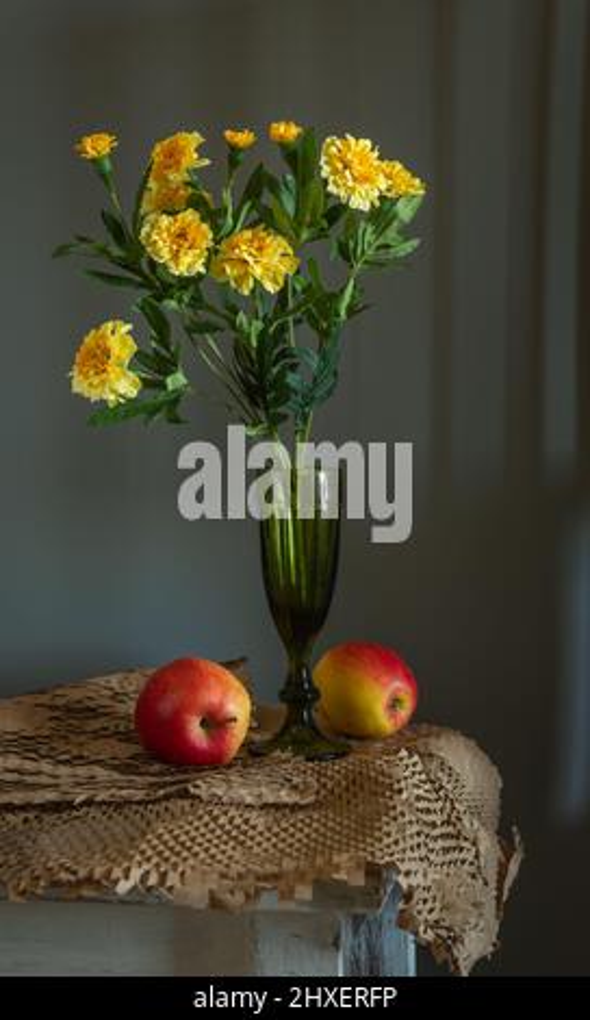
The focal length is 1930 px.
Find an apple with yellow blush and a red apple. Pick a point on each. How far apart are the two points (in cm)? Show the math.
Apple with yellow blush: at (365, 691), depth ~ 132.6 cm
Red apple: at (194, 712), depth ~ 125.4 cm
Offset in the image plane ~ 11.4 cm
Depth offset = 132.6 - 125.4 = 7.2 cm
Total distance = sqrt(offset in the image plane**2 + depth offset**2) = sqrt(11.4**2 + 7.2**2) = 13.5 cm
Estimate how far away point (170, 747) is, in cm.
126.3
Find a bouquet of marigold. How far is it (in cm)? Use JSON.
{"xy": [239, 274], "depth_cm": 122.0}
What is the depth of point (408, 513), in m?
1.570
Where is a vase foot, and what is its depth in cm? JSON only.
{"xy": [300, 745], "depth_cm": 130.7}
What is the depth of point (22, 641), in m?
1.611
